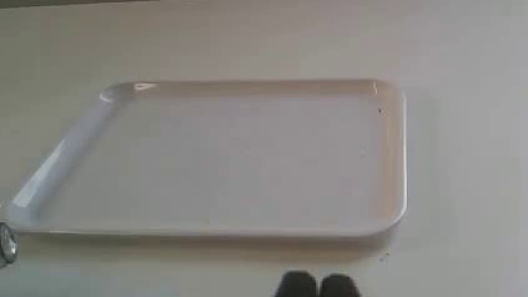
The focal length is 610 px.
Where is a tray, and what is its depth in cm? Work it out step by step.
Pixel: (192, 159)
Opposite edges: (46, 159), (405, 159)
Size in pixels = 405 - 46 = 359 px
Real size ≈ 26.9 cm
Depth = focal length * real size / size in pixels = 610 * 26.9 / 359 = 45.7 cm
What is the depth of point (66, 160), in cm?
47.4
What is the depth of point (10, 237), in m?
0.322
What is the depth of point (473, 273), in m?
0.348
